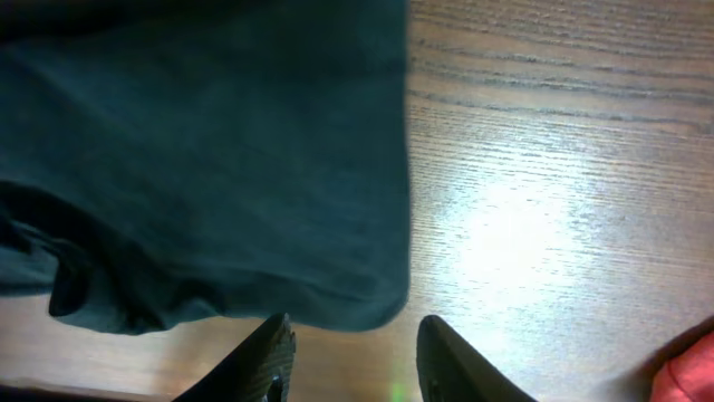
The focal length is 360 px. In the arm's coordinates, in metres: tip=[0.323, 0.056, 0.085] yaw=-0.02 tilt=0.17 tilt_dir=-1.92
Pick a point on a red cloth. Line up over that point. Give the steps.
Red cloth: at (685, 375)
Spot straight below the gripper: (366, 163)
Error right in the picture ≈ 0.207 m
Error up in the picture ≈ -0.138 m
Picture right, in the arm's axes = (cos(yaw), sin(yaw)) = (cos(-0.02), sin(-0.02)) = (1.000, -0.020)
Picture up, in the arm's axes = (-sin(yaw), cos(yaw)) = (0.020, 1.000)
Move = error right * picture right + error up * picture up = 0.207 * (1.000, -0.020) + (-0.138) * (0.020, 1.000) = (0.204, -0.142) m
Target = tip + move = (0.323, 0.056) + (0.204, -0.142) = (0.527, -0.086) m
Distance to move = sqrt(0.204^2 + (-0.142)^2) = 0.249 m
Lined up to begin with (within 0.02 m)? 0.249 >= 0.02, so no
